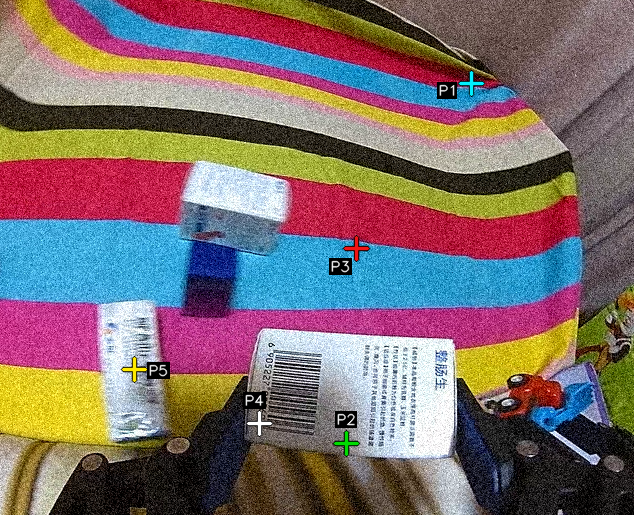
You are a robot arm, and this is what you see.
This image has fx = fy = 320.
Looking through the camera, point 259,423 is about 9 cm away.
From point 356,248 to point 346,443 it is 20 cm.
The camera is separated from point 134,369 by 14 cm.
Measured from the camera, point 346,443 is 9 cm away.
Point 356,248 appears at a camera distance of 28 cm.
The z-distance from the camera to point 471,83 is 53 cm.
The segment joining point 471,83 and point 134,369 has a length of 69 cm.
